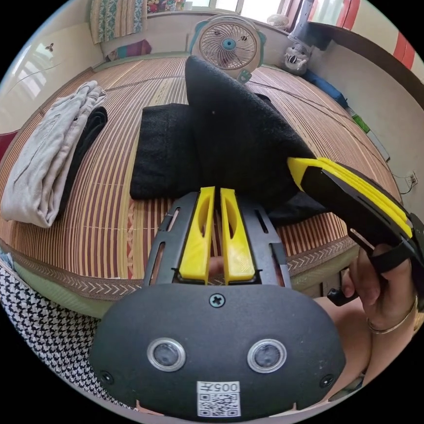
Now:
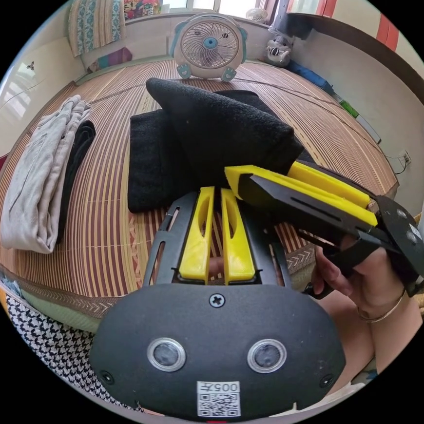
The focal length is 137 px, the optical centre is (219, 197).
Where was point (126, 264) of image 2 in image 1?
[120, 248]
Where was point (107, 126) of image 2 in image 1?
[120, 114]
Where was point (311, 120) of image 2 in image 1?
[321, 130]
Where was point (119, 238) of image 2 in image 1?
[117, 222]
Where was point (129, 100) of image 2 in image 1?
[144, 92]
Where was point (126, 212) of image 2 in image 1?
[128, 198]
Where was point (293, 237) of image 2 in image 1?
[289, 242]
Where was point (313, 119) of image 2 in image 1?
[323, 129]
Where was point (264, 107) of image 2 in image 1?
[278, 112]
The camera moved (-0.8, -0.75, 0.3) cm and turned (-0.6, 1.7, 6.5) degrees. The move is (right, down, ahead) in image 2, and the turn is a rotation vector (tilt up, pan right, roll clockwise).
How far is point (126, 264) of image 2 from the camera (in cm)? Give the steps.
In image 1: (120, 248)
Lens distortion: too large to triangulate
Depth ≈ 17.1 cm
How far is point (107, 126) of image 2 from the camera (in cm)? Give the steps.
In image 1: (120, 114)
Lens distortion: too large to triangulate
Depth ≈ 28.8 cm
